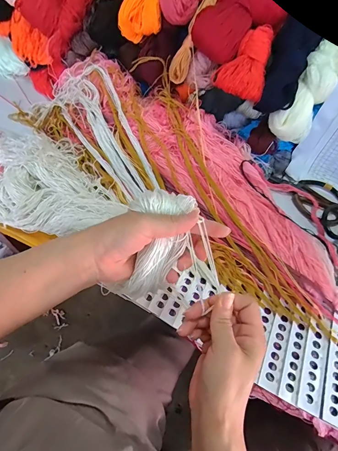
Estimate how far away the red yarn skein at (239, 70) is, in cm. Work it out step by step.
Edge pixels: (265, 25), (235, 96)
True size ≈ 13.4 cm
Size in the image = √((265 − 235)² + (96 − 25)²) = 77 px
Focal length ≈ 290 px
Distance = focal length × true size / size in the image = 290 × 13.4 / 77 = 50.5 cm
